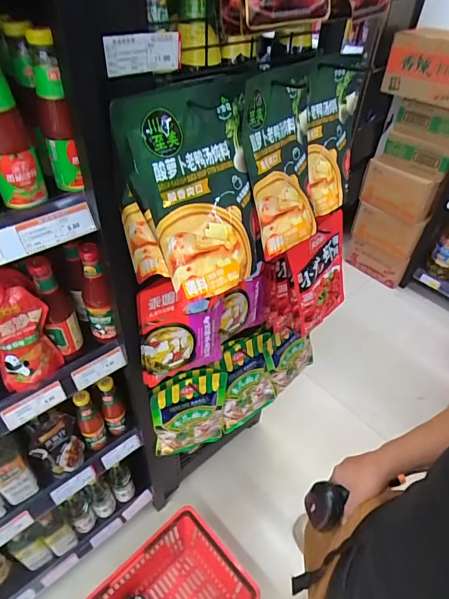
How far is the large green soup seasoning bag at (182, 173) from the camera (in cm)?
51.9
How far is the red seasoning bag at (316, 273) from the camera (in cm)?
86.6
